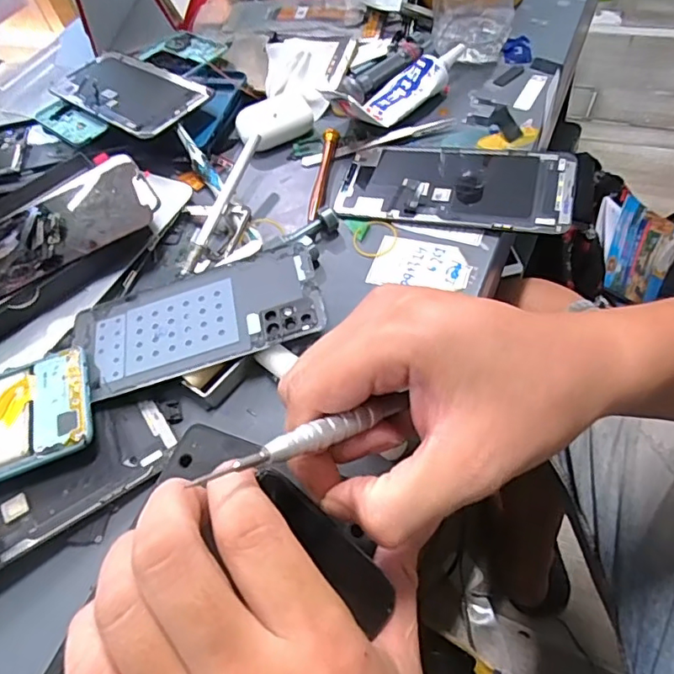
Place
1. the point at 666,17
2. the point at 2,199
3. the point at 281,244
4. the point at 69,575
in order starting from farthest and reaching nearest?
the point at 666,17
the point at 2,199
the point at 281,244
the point at 69,575

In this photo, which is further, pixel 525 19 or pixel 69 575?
pixel 525 19

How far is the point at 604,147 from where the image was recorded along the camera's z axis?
1.398 m

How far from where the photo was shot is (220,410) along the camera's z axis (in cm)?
30.1

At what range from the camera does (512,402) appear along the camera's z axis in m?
0.192

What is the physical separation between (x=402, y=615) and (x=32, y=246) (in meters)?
0.306

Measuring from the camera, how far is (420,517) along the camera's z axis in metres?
0.188

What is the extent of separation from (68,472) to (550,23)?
0.504 m

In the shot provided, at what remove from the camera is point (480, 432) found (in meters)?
0.190

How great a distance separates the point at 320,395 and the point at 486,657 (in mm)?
797

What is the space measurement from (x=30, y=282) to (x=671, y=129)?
1.596 m

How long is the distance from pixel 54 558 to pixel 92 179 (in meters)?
0.245

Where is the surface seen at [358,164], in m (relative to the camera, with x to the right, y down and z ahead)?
(0.015, -0.126, 0.391)

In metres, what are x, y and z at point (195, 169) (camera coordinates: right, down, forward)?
(-0.109, -0.129, 0.410)

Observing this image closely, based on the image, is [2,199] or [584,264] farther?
[584,264]

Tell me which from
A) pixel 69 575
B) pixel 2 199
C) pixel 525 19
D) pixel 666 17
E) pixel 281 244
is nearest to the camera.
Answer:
pixel 69 575

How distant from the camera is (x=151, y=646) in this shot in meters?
0.160

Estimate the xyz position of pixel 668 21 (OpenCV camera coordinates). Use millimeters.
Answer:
(1062, -1011, 1703)

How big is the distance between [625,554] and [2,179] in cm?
58.3

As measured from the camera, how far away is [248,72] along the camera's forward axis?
1.512 ft

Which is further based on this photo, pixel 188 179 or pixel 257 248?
pixel 188 179

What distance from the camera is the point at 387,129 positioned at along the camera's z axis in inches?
15.70

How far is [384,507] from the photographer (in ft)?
0.623
